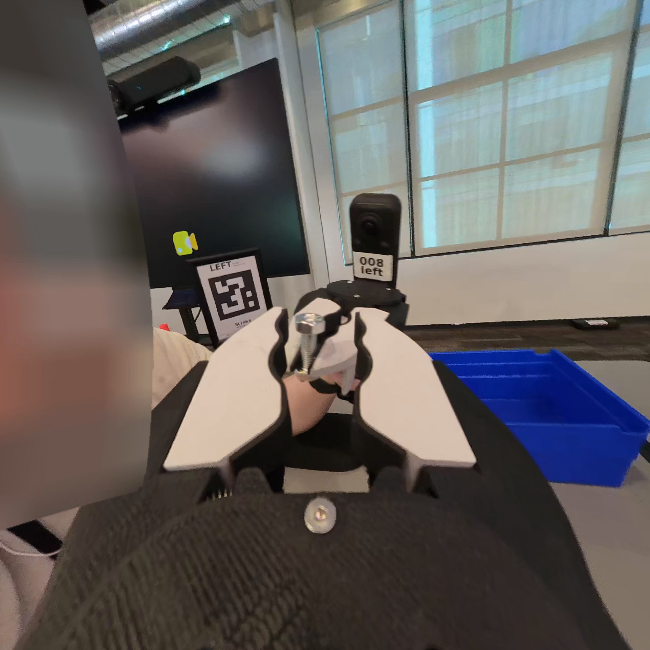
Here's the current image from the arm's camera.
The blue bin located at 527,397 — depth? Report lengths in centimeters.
Looks like 52.1 centimeters.
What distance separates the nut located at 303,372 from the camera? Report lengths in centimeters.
The depth is 16.8 centimeters.
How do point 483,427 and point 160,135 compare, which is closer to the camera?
That would be point 483,427.
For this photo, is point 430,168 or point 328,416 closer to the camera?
I'd say point 328,416.
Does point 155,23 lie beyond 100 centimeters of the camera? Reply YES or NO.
YES
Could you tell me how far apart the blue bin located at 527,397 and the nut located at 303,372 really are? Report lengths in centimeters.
Around 54.5 centimeters, point to point.
